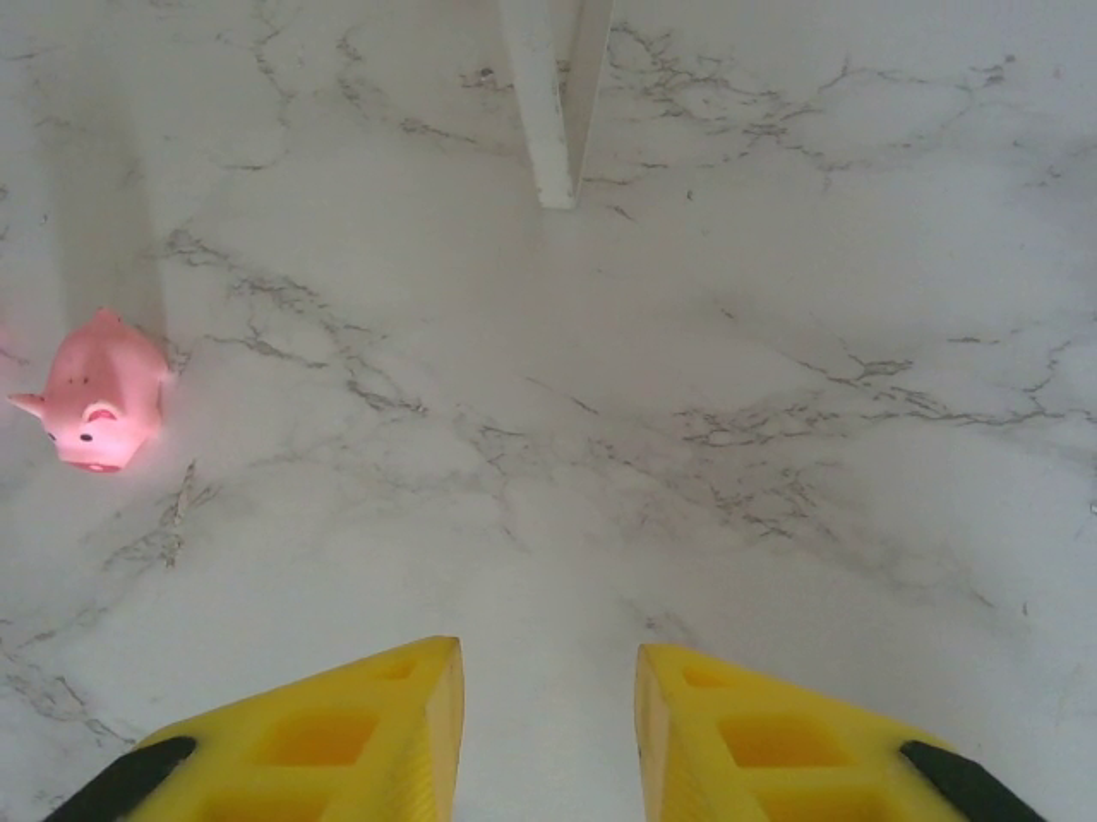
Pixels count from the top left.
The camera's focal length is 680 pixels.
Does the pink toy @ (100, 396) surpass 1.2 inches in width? Yes.
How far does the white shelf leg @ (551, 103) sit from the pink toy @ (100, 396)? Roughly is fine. 6 inches.
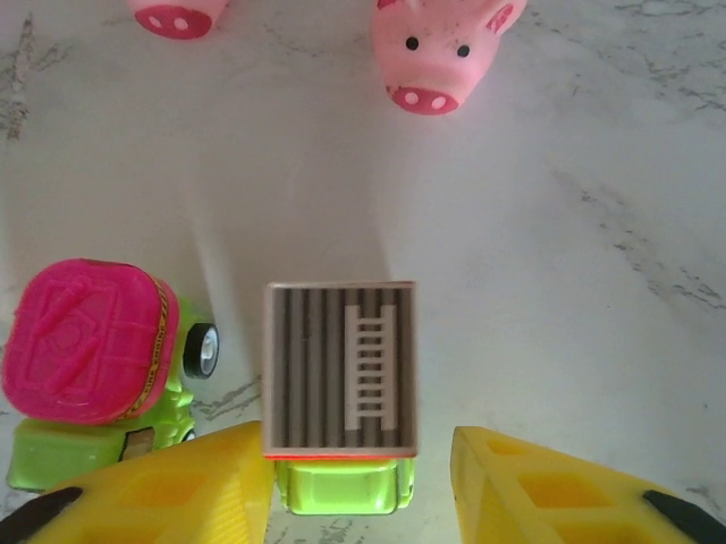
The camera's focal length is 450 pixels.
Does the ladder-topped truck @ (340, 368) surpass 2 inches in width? No.
